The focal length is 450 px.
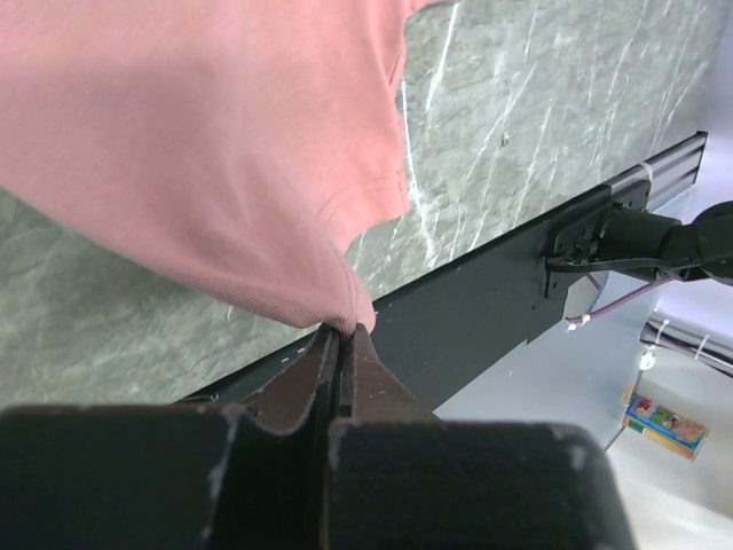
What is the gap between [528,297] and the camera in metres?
0.400

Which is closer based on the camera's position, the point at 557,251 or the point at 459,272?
the point at 459,272

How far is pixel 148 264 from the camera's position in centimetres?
16.9

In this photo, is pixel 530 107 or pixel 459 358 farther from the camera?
pixel 459 358

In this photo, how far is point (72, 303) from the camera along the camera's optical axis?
0.166 m

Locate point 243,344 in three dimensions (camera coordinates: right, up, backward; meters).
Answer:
(-0.060, -0.033, -0.222)

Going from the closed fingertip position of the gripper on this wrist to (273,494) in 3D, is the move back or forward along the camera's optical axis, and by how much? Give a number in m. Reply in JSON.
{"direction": "back", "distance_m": 0.097}

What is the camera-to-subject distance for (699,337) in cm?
66.7

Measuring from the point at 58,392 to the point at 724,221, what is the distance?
45.3cm

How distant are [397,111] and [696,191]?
0.611 meters

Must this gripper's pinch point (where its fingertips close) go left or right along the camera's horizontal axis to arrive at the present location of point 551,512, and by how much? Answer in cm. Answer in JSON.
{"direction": "right", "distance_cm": 1.8}

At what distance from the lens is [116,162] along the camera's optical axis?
0.155m

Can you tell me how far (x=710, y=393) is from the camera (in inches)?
29.37

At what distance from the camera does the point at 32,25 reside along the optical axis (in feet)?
0.428

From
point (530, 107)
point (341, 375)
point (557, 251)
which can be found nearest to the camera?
point (341, 375)

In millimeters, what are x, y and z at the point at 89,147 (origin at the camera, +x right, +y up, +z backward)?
(-92, 44, -148)

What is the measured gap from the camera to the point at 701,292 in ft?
2.175

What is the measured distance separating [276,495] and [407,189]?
8.80 inches

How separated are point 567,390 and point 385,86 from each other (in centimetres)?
48.7

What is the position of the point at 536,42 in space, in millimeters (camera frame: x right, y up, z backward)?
(113, 155, -293)

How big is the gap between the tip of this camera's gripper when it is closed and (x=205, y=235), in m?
0.070

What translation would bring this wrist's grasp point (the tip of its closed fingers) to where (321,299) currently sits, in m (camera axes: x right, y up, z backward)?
(-0.009, 0.010, -0.005)

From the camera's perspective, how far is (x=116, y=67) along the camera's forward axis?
14.5 centimetres

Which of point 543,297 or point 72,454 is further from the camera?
point 543,297

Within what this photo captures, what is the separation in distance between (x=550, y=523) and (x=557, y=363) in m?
0.526

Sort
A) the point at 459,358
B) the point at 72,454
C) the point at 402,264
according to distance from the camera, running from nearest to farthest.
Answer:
the point at 72,454 → the point at 402,264 → the point at 459,358
